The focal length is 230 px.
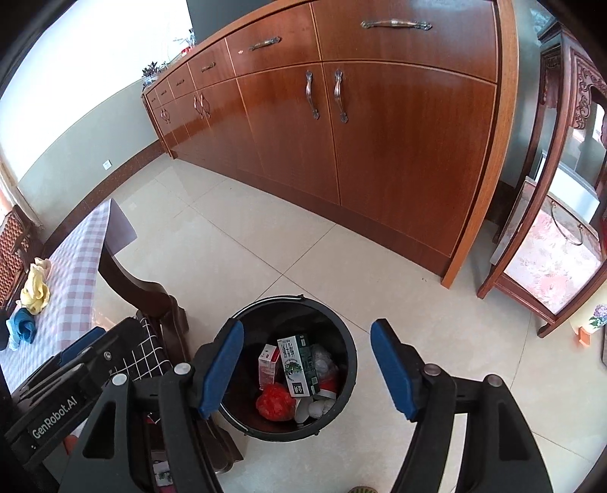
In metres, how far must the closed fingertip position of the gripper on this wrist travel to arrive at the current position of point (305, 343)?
0.35

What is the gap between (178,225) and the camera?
103.9cm

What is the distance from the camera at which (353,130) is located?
1.609 ft

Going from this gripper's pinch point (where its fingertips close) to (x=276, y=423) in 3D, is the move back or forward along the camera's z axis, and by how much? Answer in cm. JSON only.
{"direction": "forward", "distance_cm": 21.8}

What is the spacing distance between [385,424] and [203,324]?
23.46 inches

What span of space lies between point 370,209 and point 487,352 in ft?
1.77

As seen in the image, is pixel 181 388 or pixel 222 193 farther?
pixel 222 193

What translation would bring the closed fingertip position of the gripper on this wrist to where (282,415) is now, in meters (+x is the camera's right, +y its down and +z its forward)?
(-0.045, 0.253, 0.239)

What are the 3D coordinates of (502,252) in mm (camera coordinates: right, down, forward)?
(506, -23, 443)

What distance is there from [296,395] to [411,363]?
419 millimetres

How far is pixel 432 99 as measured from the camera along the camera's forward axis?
30.5cm

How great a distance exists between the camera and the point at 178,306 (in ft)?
2.25

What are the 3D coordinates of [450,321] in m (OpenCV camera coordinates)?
(0.397, 0.166, 0.538)

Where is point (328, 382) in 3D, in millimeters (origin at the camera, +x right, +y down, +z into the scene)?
(47, 257, 446)

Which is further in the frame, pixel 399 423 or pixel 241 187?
pixel 241 187

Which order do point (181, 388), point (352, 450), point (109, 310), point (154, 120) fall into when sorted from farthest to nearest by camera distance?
point (154, 120), point (109, 310), point (352, 450), point (181, 388)

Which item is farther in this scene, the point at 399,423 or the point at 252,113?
the point at 252,113

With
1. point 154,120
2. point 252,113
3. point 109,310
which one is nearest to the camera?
point 252,113

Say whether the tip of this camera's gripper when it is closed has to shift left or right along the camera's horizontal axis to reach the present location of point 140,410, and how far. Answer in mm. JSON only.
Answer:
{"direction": "left", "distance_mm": 63}

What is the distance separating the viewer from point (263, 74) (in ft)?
1.68

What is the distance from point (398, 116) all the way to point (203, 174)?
4.390 feet

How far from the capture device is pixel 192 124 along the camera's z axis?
105.3 centimetres

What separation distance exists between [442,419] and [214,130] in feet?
4.02

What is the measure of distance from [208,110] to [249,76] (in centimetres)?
42.2

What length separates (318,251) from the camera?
77.2 cm

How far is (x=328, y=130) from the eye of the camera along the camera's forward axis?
541 mm

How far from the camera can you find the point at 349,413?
450 mm
